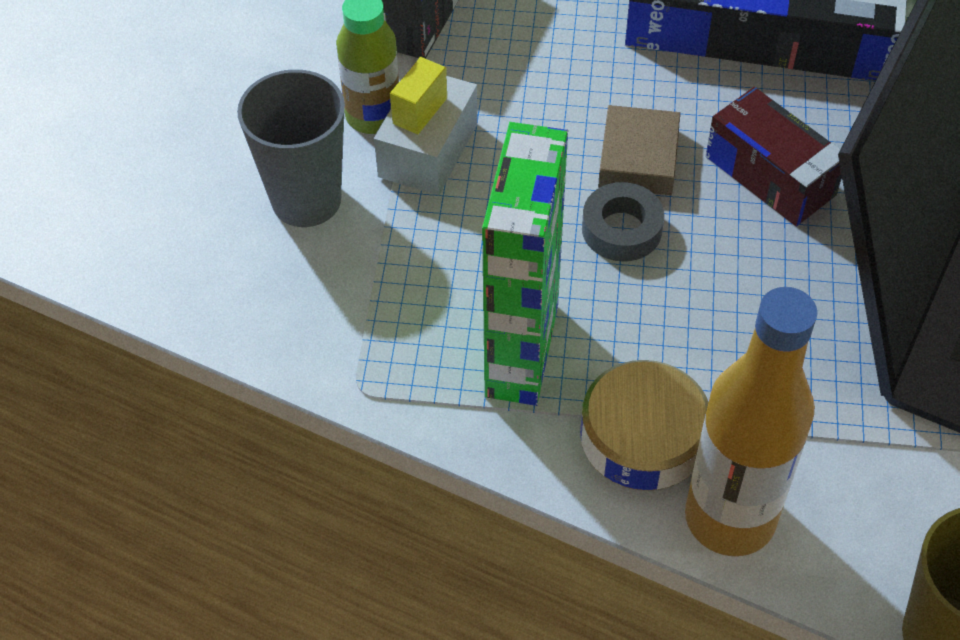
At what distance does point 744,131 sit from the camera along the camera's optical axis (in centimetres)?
108.2

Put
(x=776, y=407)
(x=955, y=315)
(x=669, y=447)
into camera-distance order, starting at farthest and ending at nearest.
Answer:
1. (x=955, y=315)
2. (x=669, y=447)
3. (x=776, y=407)

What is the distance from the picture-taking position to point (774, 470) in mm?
849

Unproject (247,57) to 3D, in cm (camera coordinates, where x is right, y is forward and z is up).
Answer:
(-19.1, 120.1, 21.5)

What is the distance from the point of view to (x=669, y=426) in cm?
95.1

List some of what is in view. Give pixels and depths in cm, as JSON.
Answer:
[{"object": "bottle", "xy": [754, 431], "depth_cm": 82.1}, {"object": "block", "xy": [431, 145], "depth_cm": 108.2}]

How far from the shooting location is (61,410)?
171.8 centimetres

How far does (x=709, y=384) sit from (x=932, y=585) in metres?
0.238

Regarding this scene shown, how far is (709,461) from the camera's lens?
0.871m

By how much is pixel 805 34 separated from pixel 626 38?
0.470ft

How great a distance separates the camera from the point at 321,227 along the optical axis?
1.098m

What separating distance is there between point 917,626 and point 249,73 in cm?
67.1

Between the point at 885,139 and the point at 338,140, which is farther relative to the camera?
the point at 338,140

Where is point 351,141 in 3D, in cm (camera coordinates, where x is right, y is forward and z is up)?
(-10.1, 114.7, 14.0)

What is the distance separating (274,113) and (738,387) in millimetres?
434

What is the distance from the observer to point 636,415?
957 millimetres

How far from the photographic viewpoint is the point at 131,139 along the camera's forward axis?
3.775 ft

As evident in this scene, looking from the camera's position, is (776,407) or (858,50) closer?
(776,407)
